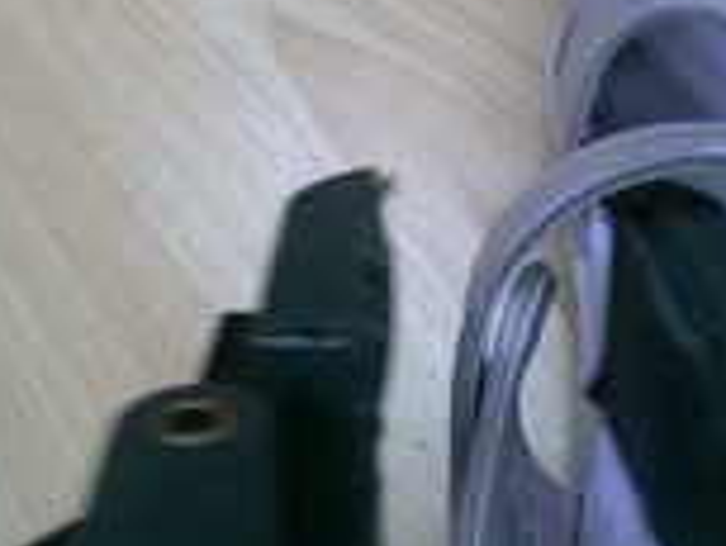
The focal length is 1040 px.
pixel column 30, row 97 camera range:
18.6 centimetres
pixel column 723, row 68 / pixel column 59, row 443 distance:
10.6 centimetres
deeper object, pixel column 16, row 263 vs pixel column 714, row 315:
Pixel column 16, row 263
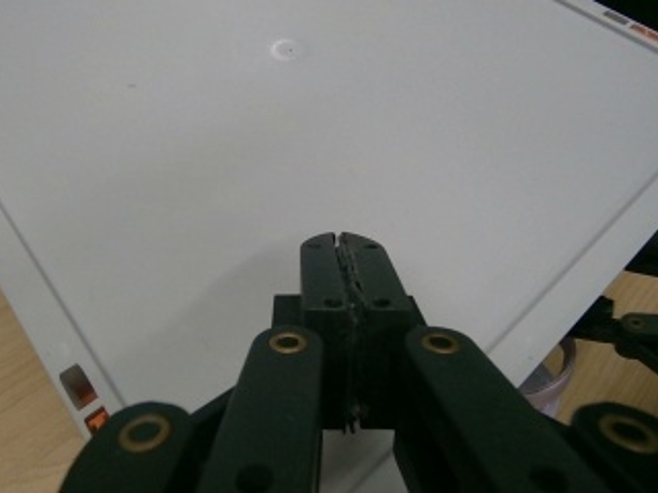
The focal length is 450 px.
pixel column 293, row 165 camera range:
13.5 centimetres
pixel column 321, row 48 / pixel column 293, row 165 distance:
6.0 centimetres
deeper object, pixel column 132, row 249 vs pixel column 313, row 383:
Pixel column 132, row 249
